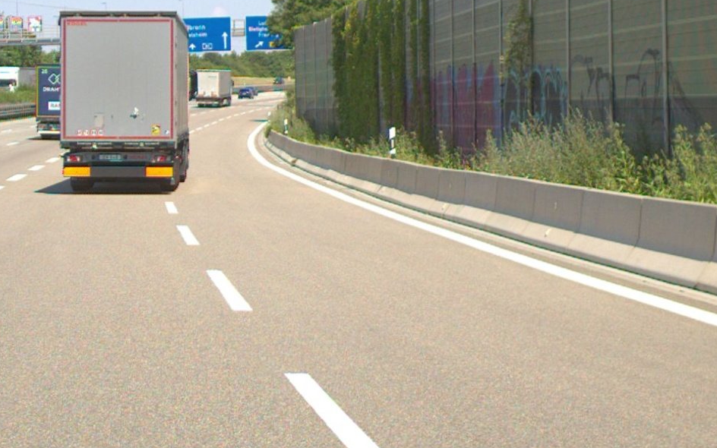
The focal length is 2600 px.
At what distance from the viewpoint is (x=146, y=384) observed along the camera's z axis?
612 inches

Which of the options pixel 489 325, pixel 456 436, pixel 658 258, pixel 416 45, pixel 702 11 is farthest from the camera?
pixel 416 45

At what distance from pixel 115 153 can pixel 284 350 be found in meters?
37.7

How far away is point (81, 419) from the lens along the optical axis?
13681 millimetres

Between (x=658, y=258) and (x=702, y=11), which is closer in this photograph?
(x=658, y=258)

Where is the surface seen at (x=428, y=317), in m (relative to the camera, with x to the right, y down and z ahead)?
(0.57, 0.75, 21.22)

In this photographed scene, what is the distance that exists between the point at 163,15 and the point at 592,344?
3757cm

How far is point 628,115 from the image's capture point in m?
41.3

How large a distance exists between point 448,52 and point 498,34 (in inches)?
367

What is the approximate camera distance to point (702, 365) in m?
17.4

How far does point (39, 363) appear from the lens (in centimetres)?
1686

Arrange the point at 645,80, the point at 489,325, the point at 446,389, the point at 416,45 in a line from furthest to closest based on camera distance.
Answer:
1. the point at 416,45
2. the point at 645,80
3. the point at 489,325
4. the point at 446,389

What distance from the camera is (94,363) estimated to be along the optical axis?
16896 millimetres

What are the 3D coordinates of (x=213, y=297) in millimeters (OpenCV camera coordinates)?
(-1313, 660, 23608)

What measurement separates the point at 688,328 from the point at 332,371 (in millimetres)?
4832

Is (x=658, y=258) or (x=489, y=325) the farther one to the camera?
(x=658, y=258)

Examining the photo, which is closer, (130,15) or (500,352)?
(500,352)

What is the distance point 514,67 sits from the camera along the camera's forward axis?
53773mm

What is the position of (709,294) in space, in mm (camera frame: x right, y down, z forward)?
(3294, 655, 24705)

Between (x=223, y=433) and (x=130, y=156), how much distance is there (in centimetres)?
4278

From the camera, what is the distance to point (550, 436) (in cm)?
1315

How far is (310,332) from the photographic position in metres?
19.6

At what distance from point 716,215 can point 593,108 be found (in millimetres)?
17893
